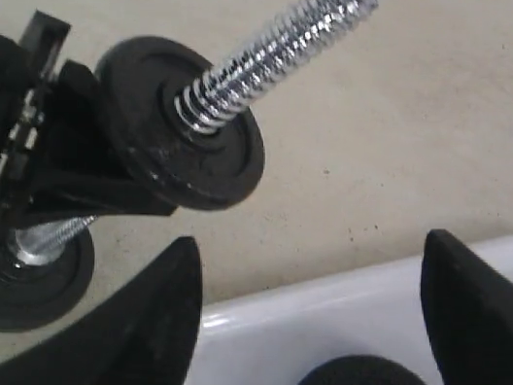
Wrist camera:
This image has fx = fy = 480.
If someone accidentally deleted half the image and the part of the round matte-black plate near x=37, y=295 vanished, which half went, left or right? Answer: left
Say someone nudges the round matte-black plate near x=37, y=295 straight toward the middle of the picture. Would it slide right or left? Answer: right
